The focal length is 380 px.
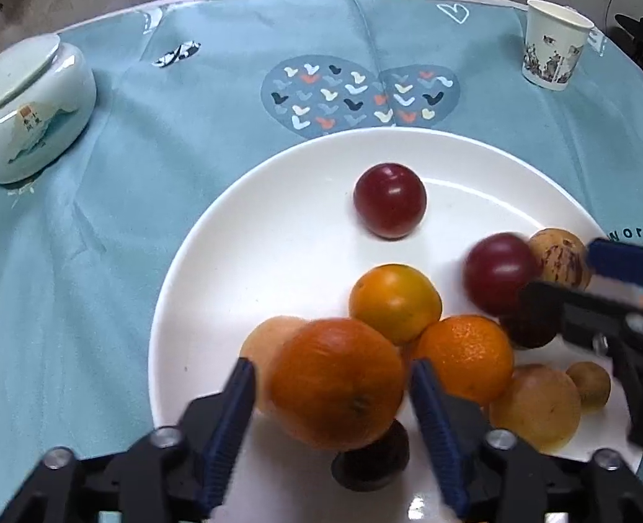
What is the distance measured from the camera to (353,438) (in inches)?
3.98

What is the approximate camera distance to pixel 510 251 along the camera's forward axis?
0.483 ft

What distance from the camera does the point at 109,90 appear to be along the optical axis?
28.1 cm

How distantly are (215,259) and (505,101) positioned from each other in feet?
0.902

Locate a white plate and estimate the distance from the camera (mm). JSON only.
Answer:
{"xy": [270, 221], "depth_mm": 199}

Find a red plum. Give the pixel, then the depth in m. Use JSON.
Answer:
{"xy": [498, 275], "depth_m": 0.146}

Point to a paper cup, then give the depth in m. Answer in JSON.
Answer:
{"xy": [555, 44], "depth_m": 0.265}

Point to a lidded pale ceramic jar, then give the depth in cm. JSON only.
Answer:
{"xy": [25, 113], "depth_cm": 19.7}

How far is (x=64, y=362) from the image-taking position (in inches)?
6.72

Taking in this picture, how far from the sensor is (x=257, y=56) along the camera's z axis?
30.7 cm

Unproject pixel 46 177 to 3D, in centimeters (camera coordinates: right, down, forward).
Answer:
(-21.6, -6.7, 23.7)

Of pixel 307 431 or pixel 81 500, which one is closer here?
pixel 81 500

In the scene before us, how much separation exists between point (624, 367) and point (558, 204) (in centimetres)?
15.1

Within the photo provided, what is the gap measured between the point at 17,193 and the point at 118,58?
179 millimetres

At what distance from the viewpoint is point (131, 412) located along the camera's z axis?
16.1cm

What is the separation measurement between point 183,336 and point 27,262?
14.3 centimetres

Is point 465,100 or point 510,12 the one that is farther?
point 510,12

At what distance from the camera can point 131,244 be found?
209 millimetres

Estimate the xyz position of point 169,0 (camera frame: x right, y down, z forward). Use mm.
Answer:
(-199, -339, 382)

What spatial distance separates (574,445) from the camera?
147 mm

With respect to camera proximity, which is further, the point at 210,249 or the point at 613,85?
the point at 613,85

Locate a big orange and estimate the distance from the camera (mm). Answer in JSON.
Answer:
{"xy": [337, 383], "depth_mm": 98}
